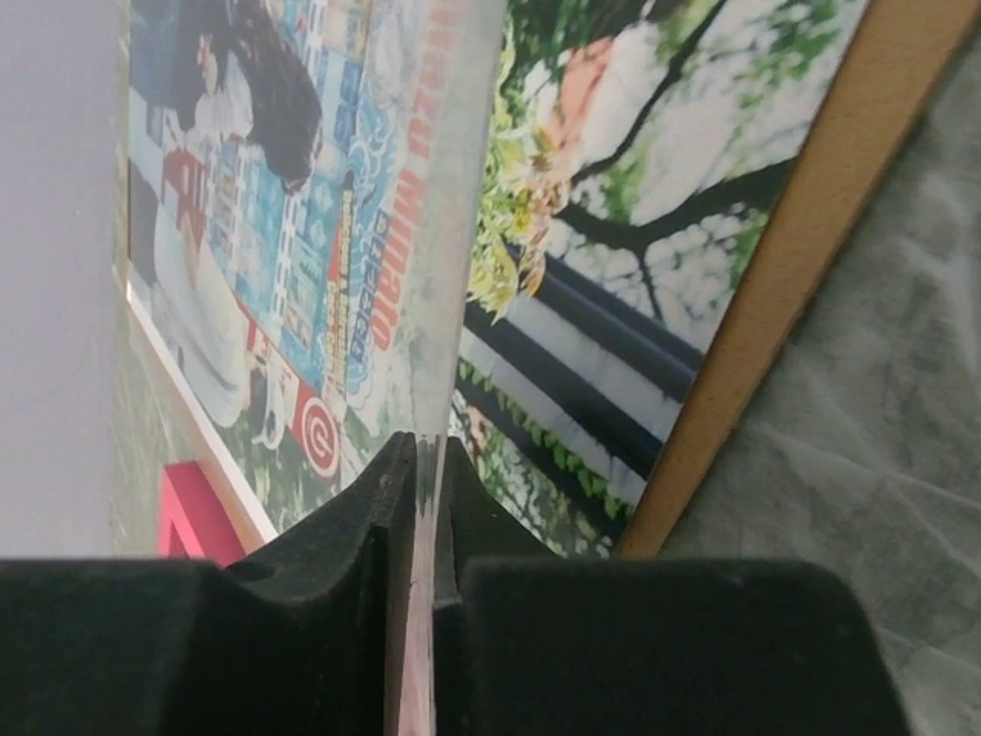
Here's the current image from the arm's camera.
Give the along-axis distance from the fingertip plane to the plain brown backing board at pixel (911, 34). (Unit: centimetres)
0.6

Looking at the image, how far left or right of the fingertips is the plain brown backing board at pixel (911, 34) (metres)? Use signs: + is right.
0.065

